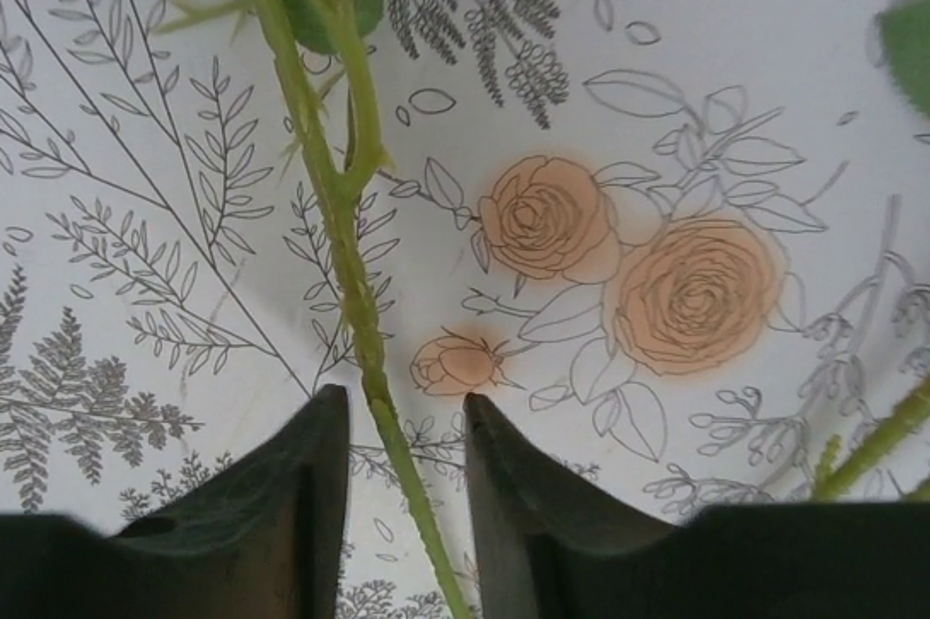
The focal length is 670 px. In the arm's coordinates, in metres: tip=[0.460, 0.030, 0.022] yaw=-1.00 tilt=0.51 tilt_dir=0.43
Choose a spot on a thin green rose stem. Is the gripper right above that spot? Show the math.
Thin green rose stem: at (335, 188)
Where the gripper would land: (402, 382)
Offset right in the picture ≈ -0.013 m
Offset up in the picture ≈ 0.046 m
Picture right, in the arm's axes = (cos(yaw), sin(yaw)) = (cos(-1.00), sin(-1.00)) = (0.540, -0.841)
Picture up, in the arm's axes = (-sin(yaw), cos(yaw)) = (0.841, 0.540)
Move = offset right · picture right + offset up · picture up = -0.013 · (0.540, -0.841) + 0.046 · (0.841, 0.540) = (0.032, 0.036) m
New position = tip + move = (0.460, 0.030) + (0.032, 0.036) = (0.492, 0.066) m
Length of the move = √(0.032² + 0.036²) = 0.048 m
Lined up (within 0.02 m)? 0.048 ≥ 0.02, so no
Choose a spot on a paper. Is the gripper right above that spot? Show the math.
Paper: at (657, 222)
Where the gripper would land: (402, 382)
Offset right in the picture ≈ 0.055 m
Offset up in the picture ≈ 0.038 m
Picture right, in the arm's axes = (cos(yaw), sin(yaw)) = (cos(-1.00), sin(-1.00)) = (0.540, -0.841)
Picture up, in the arm's axes = (-sin(yaw), cos(yaw)) = (0.841, 0.540)
Move = offset right · picture right + offset up · picture up = 0.055 · (0.540, -0.841) + 0.038 · (0.841, 0.540) = (0.062, -0.026) m
New position = tip + move = (0.460, 0.030) + (0.062, -0.026) = (0.522, 0.004) m
Length of the move = √(0.062² + (-0.026)²) = 0.067 m
Lined up (within 0.02 m)? 0.067 ≥ 0.02, so no
